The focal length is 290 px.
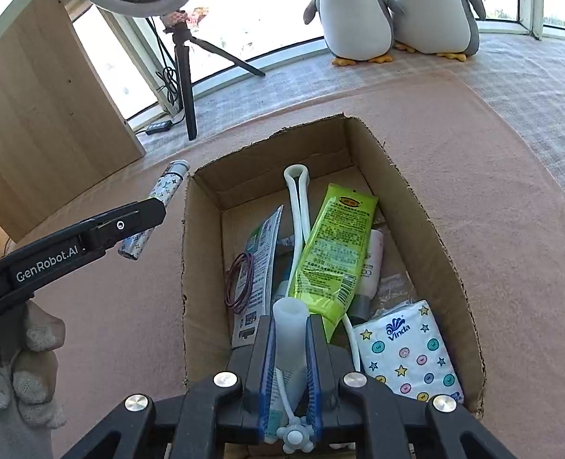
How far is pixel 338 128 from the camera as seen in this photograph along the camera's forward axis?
260 millimetres

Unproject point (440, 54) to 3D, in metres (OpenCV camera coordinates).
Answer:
(0.274, -0.317, 0.391)

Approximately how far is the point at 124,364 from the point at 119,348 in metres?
0.02

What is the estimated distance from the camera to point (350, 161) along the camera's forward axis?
0.29 meters

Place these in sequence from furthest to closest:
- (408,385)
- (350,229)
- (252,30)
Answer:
(252,30) > (350,229) > (408,385)

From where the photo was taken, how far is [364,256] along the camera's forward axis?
0.20 meters

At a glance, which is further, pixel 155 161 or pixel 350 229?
pixel 155 161

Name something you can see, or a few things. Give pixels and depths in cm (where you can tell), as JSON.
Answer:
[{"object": "pink mat", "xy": [547, 252]}, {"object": "printed paper packet", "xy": [262, 261], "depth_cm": 21.5}, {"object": "white bottle", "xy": [372, 266], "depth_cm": 20.8}, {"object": "purple hair tie", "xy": [239, 283]}, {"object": "cardboard box", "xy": [439, 233]}, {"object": "small flower-shaped knob", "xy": [296, 436], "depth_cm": 12.7}]

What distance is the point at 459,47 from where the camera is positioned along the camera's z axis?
0.36 metres

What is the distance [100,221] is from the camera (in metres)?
0.12

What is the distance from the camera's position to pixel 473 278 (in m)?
0.19

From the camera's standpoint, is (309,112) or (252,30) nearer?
(309,112)

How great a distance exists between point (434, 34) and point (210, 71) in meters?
0.44

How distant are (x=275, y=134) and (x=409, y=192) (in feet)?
0.44

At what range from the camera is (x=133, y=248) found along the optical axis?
6.88 inches

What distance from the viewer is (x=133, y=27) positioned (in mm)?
382

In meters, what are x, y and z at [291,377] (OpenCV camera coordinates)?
(0.005, 0.091, 0.161)

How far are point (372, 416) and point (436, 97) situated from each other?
40.1 cm
